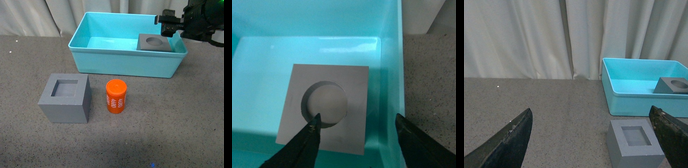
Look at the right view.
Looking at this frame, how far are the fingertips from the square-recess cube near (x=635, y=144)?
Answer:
26.2 centimeters
